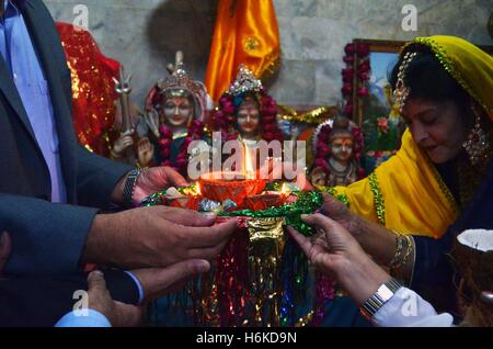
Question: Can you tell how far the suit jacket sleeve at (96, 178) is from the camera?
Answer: Approximately 44.4in.

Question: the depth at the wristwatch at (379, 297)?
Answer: Estimated at 36.6in.

